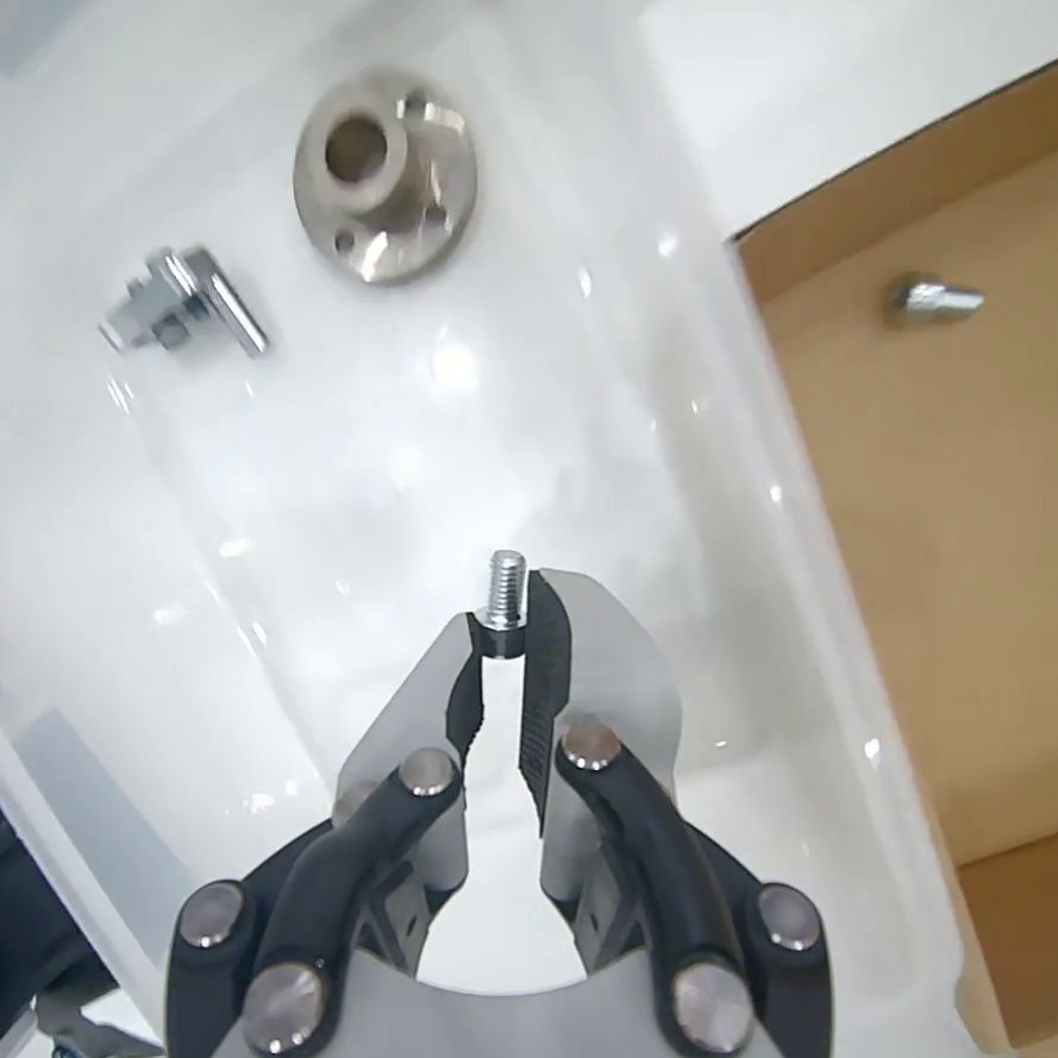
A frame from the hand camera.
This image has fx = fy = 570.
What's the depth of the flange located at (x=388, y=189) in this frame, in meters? 0.16
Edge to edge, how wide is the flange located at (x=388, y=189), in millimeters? 56
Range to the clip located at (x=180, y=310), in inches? 7
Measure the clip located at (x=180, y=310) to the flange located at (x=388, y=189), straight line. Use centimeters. 8
